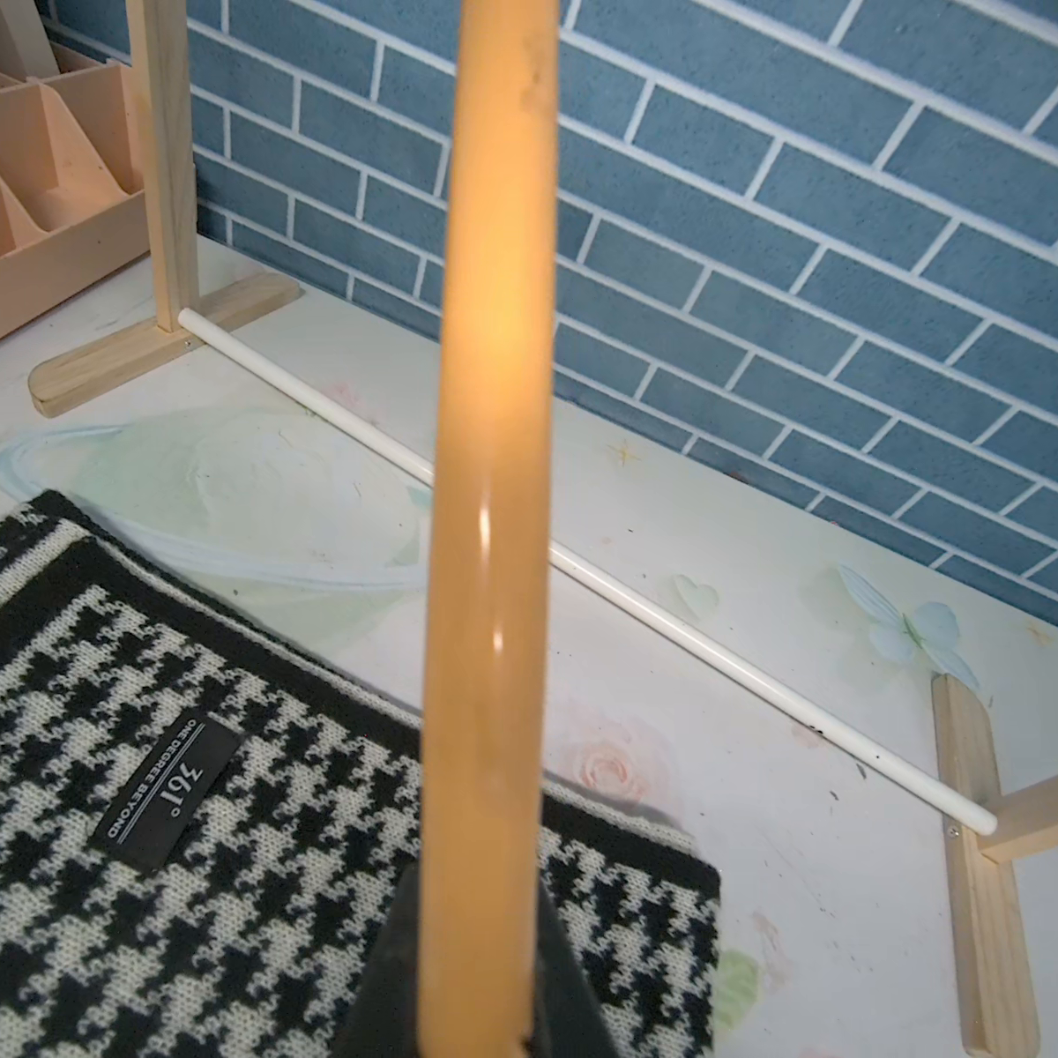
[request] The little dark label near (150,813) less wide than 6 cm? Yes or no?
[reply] yes
